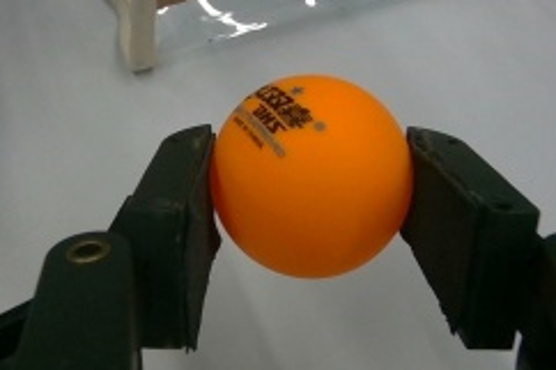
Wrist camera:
narrower than 0.02 m, the orange ball? Answer yes or no.
=> no
How far is the orange ball from me, looking through this camera (metres)? Roughly is fine. Tell me briefly.
=> Approximately 0.07 m.
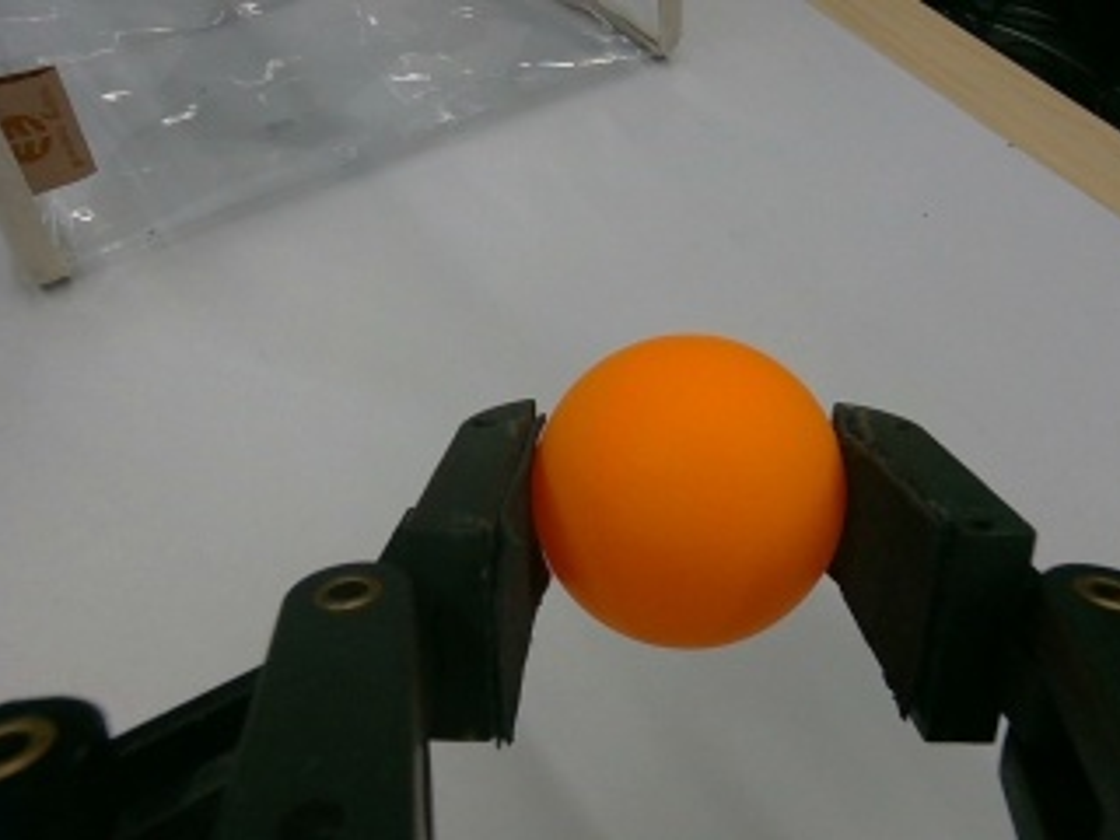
How far is the orange ball from me, looking through this camera (metres)? Roughly is fine. Tell me briefly.
=> Approximately 0.08 m.
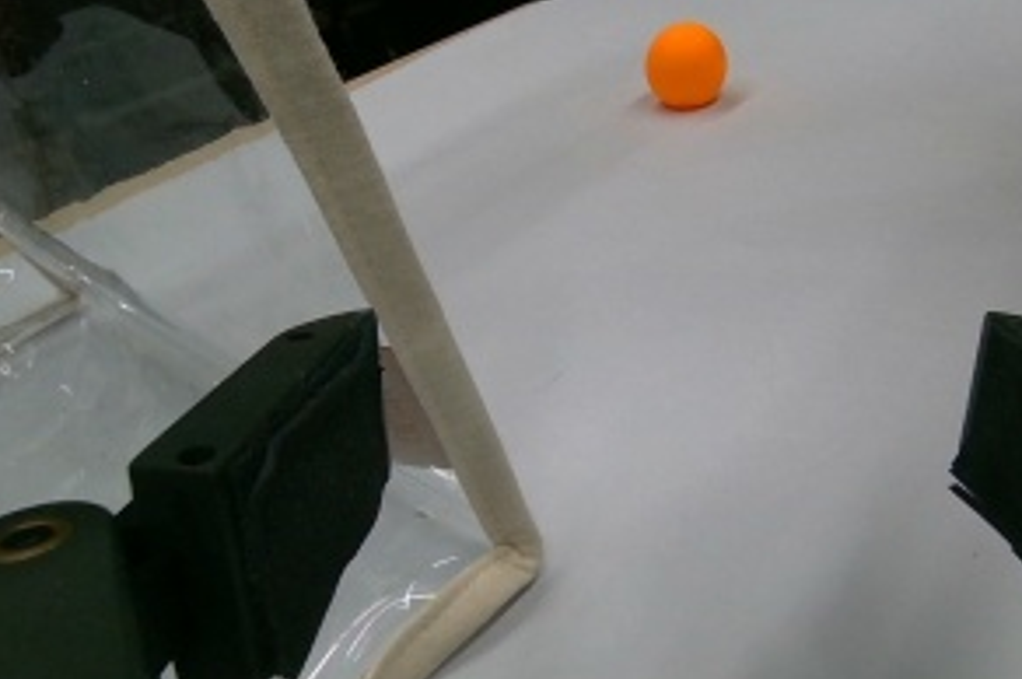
How far is the orange ping-pong ball from me, looking through this camera (metres)? Roughly is fine. Tell me briefly.
=> Approximately 0.36 m.
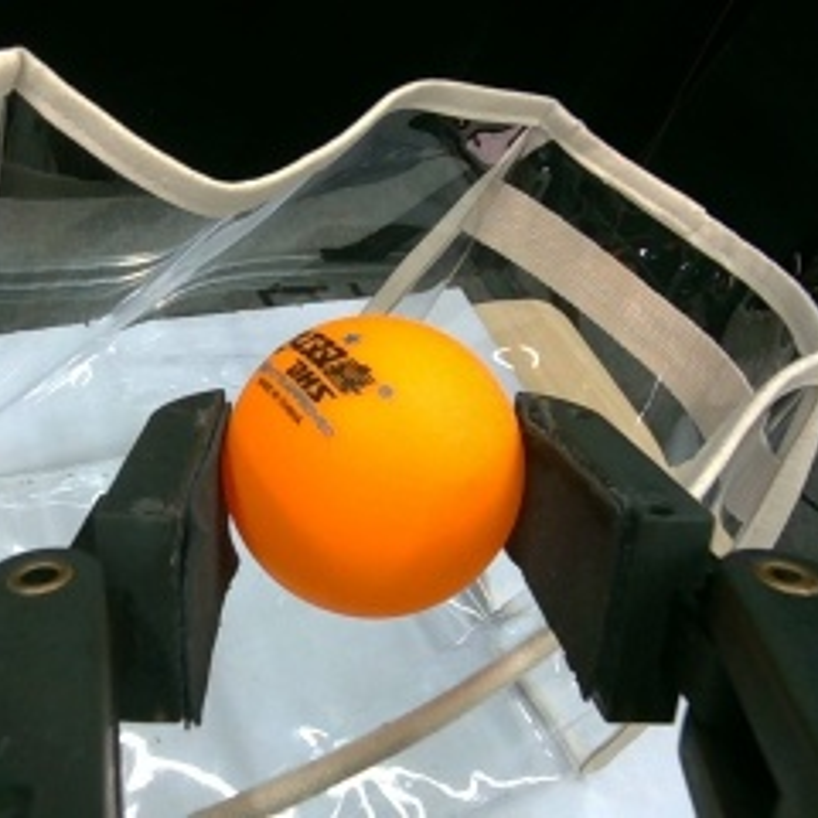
How far is the orange ball from me, looking through this camera (metres)? Roughly is fine. Tell me briefly.
=> Approximately 0.07 m.
